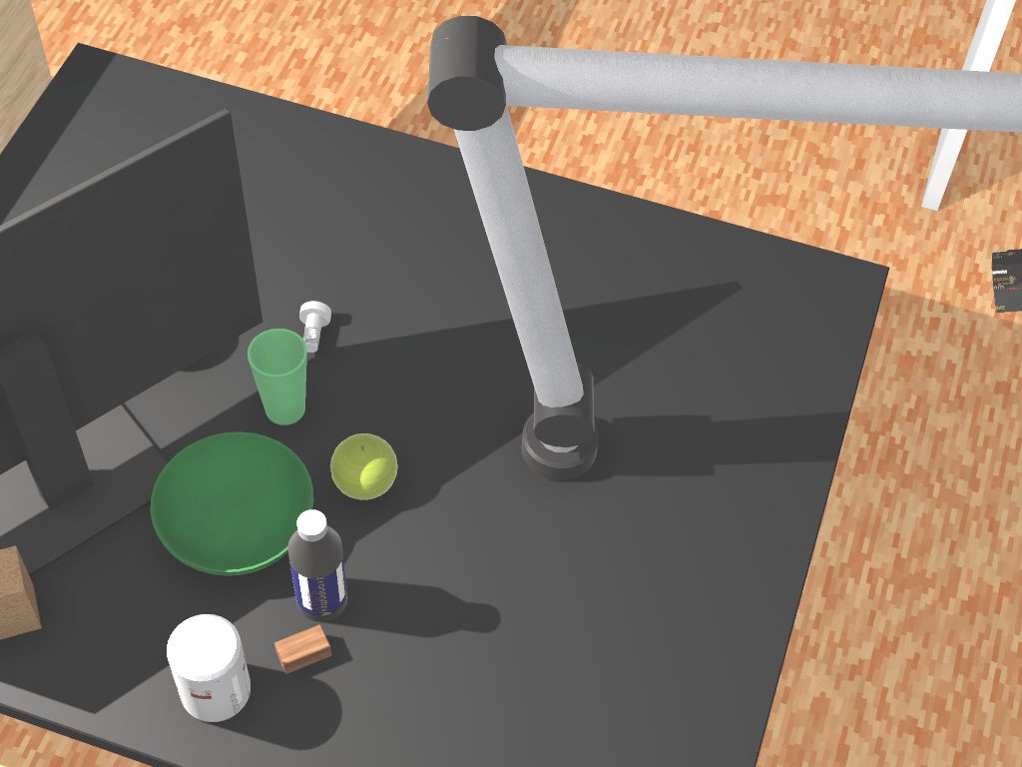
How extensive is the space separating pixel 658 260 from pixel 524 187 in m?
0.586

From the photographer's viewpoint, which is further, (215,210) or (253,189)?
(253,189)

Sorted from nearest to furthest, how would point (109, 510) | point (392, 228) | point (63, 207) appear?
point (63, 207)
point (109, 510)
point (392, 228)

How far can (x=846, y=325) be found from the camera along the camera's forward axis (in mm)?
2061

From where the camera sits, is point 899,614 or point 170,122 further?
point 899,614

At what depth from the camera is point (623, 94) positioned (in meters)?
1.432

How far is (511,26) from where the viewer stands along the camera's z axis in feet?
11.938

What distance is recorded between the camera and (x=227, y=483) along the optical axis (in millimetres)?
1898

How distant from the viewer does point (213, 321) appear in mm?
1867

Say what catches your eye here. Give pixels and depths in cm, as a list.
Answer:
- block (302, 649): 176.3 cm
- bowl (231, 502): 188.7 cm

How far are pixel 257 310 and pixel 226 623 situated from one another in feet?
1.300

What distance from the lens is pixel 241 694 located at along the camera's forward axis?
1.723 m

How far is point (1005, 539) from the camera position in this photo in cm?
295.0

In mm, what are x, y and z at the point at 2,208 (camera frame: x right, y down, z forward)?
(-648, -223, 2124)

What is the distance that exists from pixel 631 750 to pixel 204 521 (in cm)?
53.9

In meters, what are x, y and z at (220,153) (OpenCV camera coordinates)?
(-0.293, -0.232, 1.677)

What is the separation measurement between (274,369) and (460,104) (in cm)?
60.7

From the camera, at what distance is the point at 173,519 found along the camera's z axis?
1.855 meters
